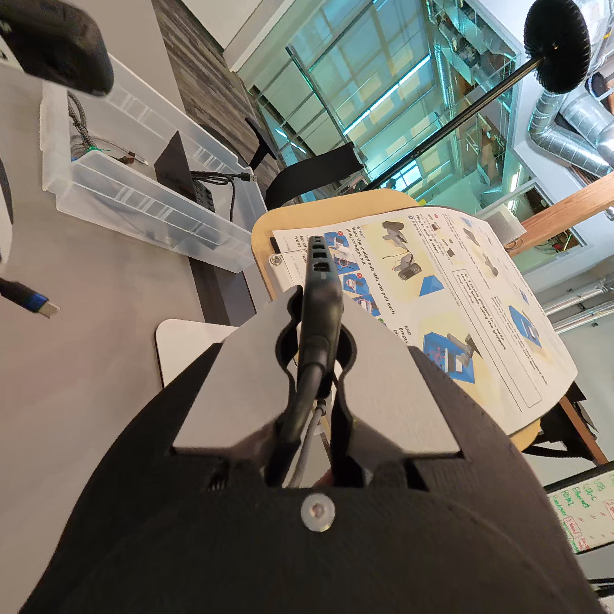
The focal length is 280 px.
How far off is the point at (548, 451) from whoever took this picture in m?
Answer: Around 1.37 meters.
What is the depth value of the point at (28, 582) in m?
Answer: Around 0.18 meters.
Which of the point at (572, 569) and the point at (140, 339) is at the front, depth-wise?
Answer: The point at (572, 569).
